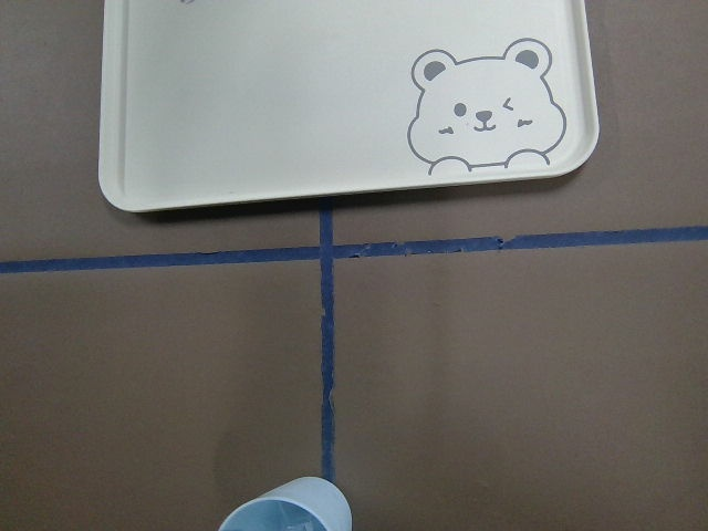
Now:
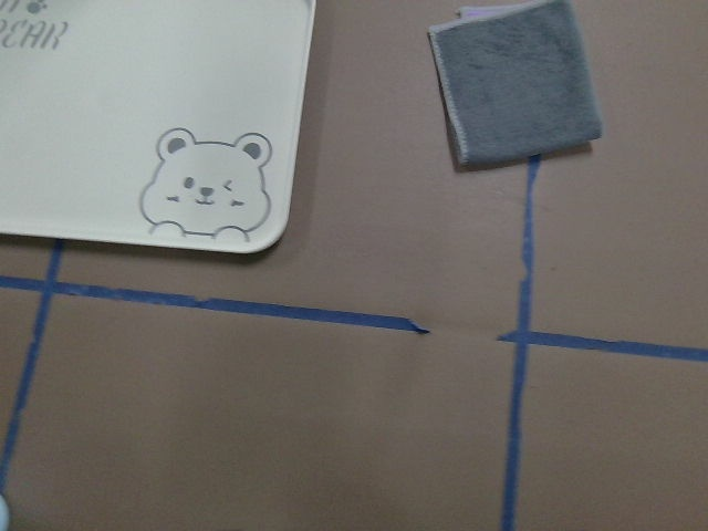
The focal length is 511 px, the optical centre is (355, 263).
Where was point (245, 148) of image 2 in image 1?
[517, 58]
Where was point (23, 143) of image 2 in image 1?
[257, 101]
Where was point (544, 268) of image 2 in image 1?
out of view
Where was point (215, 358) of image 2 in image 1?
[540, 302]
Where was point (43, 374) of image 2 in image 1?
[345, 348]
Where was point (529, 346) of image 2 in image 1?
out of view
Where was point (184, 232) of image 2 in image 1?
[469, 166]
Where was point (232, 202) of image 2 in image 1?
[518, 123]
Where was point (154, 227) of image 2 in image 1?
[431, 166]
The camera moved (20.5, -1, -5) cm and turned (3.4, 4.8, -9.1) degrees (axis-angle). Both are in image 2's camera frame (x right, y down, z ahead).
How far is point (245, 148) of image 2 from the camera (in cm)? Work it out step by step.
In image 1: (517, 58)
Lens distortion: small
With the camera's turn undone = (517, 58) rotated by (-3.4, -4.8, 9.1) degrees = (495, 120)
Parallax in x = 495 − 245 = 250 px
Pixels from centre = 495 − 355 = 140 px
Depth = (focal length × move right − pixels from centre × move ahead) / parallax = (511 × 20.5 − 140 × (-5)) / 250 = (10475.5 − (-700)) / 250 = 11175.5 / 250 = 44.7 cm
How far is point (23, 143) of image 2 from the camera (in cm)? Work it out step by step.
In image 1: (257, 101)
Lens distortion: small
With the camera's turn undone = (257, 101) rotated by (-3.4, -4.8, 9.1) degrees = (239, 114)
Parallax in x = 239 − 23 = 216 px
Pixels from centre = 239 − 355 = -116 px
Depth = (focal length × move right − pixels from centre × move ahead) / parallax = (511 × 20.5 − (-116) × (-5)) / 216 = (10475.5 − 580) / 216 = 9895.5 / 216 = 45.8 cm
